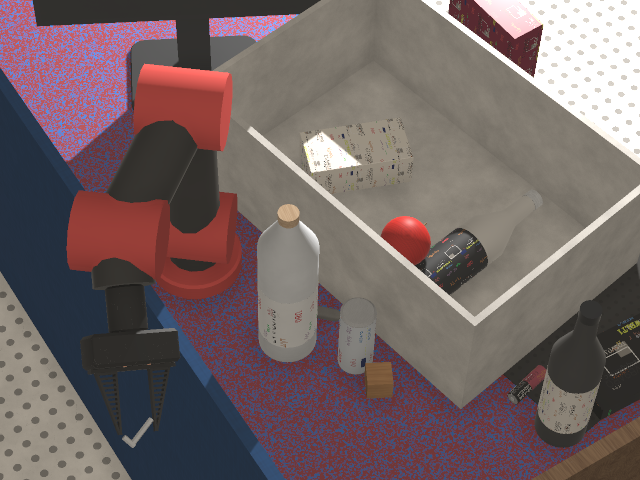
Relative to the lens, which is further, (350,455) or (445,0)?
(445,0)

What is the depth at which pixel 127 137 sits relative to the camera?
2745mm

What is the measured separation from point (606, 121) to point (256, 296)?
1363mm

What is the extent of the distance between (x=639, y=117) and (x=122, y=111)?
136.6cm

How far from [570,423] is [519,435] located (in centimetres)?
9.7

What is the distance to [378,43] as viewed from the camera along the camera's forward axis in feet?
9.221

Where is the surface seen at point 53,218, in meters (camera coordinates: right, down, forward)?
(-0.436, -0.035, 2.698)

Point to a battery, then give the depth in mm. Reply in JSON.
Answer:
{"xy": [527, 385], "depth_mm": 2444}

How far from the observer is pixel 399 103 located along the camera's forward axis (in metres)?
2.796

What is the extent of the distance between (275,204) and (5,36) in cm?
66.2

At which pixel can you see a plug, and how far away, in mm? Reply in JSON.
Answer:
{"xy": [328, 313], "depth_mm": 2524}

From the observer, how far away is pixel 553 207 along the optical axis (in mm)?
2668

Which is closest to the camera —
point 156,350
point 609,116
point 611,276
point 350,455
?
point 156,350

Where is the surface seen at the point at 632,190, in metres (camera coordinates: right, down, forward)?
(0.472, -0.075, 2.493)

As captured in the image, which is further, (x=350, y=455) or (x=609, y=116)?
(x=609, y=116)

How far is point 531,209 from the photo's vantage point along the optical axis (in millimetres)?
2611

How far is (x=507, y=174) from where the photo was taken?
8.884 ft

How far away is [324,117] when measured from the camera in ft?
9.101

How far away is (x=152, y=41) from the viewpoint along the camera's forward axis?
112.74 inches
